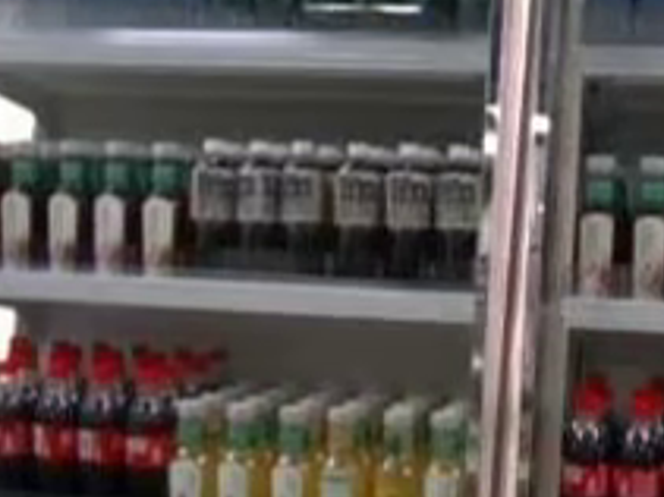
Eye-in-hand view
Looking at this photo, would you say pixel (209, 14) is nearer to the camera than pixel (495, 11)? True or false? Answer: False
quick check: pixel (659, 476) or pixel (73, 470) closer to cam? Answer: Pixel (659, 476)
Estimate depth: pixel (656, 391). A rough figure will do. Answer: About 1.3 m
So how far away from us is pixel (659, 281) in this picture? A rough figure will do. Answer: About 1.3 m
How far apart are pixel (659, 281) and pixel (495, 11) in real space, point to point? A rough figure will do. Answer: About 0.4 m
